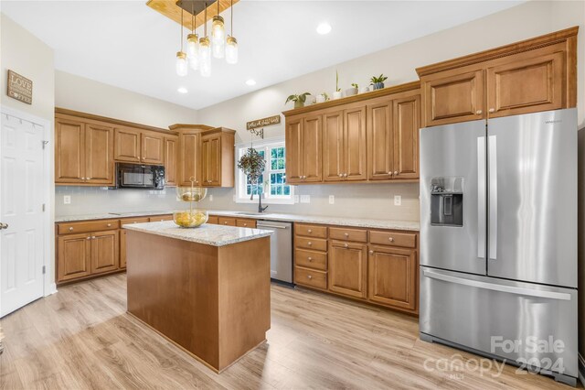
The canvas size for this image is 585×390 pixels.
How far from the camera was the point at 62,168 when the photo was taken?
386cm

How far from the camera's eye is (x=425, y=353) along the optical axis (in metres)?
2.18

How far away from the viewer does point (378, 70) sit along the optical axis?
358 centimetres

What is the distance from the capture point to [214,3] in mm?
2635

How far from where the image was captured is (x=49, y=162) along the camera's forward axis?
3.40m

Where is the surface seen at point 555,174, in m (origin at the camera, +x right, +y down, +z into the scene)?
(1.82, -0.14, 1.86)

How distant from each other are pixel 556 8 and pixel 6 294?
618 cm

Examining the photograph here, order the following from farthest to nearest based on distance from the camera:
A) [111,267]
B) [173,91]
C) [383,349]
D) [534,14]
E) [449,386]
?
[173,91]
[111,267]
[534,14]
[383,349]
[449,386]

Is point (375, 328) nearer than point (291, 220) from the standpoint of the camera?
Yes

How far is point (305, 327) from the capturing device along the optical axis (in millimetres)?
2600

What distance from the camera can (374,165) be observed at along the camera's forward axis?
325cm

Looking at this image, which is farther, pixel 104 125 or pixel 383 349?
pixel 104 125

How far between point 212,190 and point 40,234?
2.85 metres

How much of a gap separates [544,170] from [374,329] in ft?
6.20

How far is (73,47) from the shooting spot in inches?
137

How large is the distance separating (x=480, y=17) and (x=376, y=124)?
4.99 feet

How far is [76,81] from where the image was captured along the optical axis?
14.1 feet

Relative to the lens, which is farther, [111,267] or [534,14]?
[111,267]

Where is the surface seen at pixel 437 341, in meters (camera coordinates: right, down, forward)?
(1.25, 1.26, 2.32)

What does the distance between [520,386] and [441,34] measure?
136 inches

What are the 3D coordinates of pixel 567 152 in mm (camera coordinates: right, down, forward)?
(1873, -290, 1827)

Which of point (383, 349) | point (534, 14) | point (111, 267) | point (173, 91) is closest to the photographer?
point (383, 349)

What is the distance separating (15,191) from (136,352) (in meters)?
2.36
